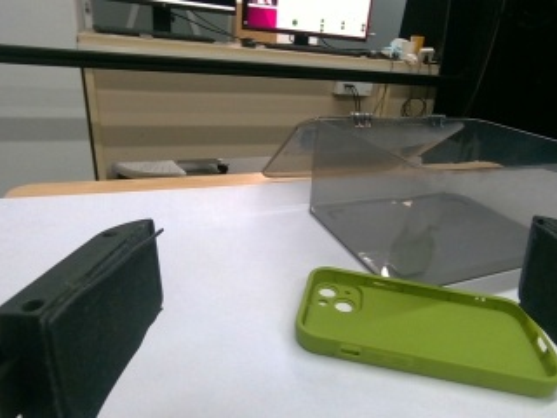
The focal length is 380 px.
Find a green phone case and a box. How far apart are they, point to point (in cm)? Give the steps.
Green phone case: at (441, 333), depth ~ 24.3 cm
Box: at (434, 187), depth ~ 24.6 cm
Gap in the image plane ~ 9.5 cm
Depth gap = 24.6 - 24.3 = 0.3 cm
Straight-line distance = sqrt(gap in the image plane**2 + depth gap**2) = sqrt(9.5**2 + 0.3**2) = 9.5 cm
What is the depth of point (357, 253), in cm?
31.9
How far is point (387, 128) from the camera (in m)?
0.412
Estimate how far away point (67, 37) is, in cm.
113.1
